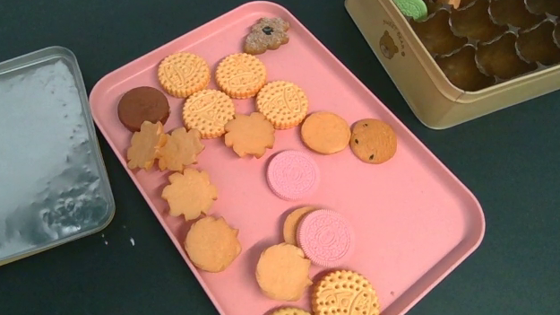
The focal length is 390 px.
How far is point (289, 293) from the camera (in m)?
0.277
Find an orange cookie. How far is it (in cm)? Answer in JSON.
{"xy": [184, 74], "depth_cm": 35.9}
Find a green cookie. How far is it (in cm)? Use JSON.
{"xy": [408, 2], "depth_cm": 36.4}
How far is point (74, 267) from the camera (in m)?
0.296
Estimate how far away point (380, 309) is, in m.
0.286
